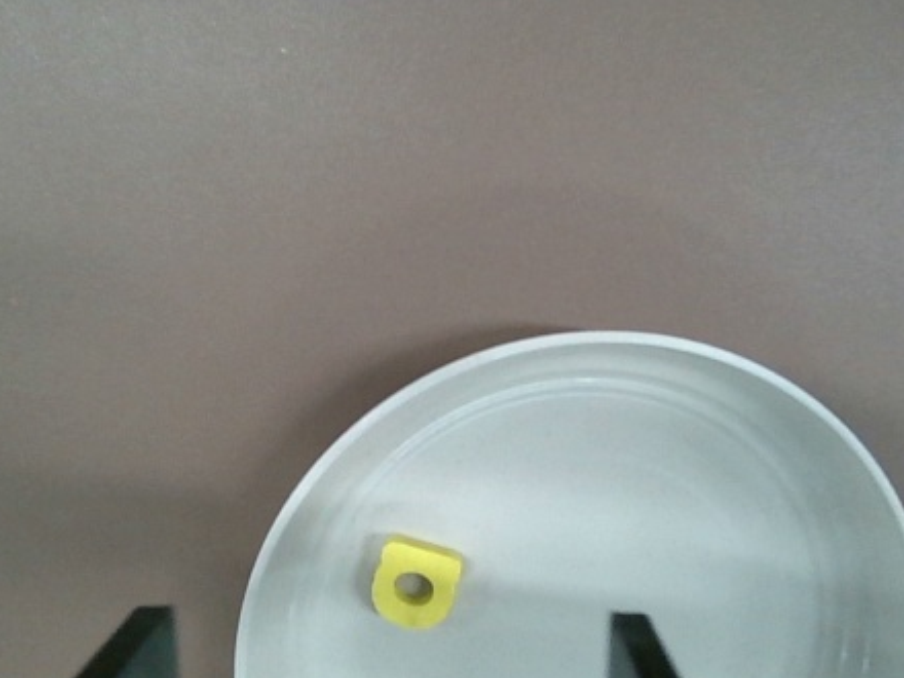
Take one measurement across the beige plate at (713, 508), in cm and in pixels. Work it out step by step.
Actual size ≈ 18.8 cm
Edge pixels: (235, 661), (901, 505)
Apparent size = sqrt((901 - 235)^2 + (661 - 505)^2) = 684 px
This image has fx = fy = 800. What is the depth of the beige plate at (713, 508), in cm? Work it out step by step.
Distance from the camera = focal length * actual size / apparent size = 800 * 18.8 / 684 = 22.0 cm
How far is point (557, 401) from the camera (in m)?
0.23
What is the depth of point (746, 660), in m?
0.24
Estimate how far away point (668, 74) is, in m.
0.22
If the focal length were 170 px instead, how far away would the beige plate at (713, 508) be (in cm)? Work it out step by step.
Distance from the camera = focal length * actual size / apparent size = 170 * 18.8 / 684 = 4.7 cm
